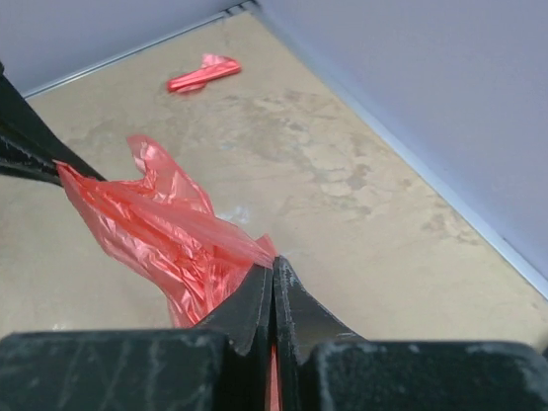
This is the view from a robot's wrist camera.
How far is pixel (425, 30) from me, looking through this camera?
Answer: 48.9 cm
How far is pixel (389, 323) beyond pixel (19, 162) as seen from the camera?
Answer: 27.4 cm
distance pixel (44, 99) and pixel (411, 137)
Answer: 57.1 cm
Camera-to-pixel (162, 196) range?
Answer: 19.5 cm
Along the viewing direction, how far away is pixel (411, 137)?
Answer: 59.0 cm
